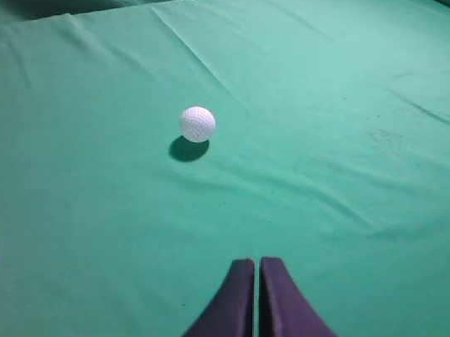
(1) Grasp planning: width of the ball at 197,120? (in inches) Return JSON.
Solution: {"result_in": 1.5}
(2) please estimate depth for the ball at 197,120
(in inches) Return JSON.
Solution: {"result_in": 17.3}
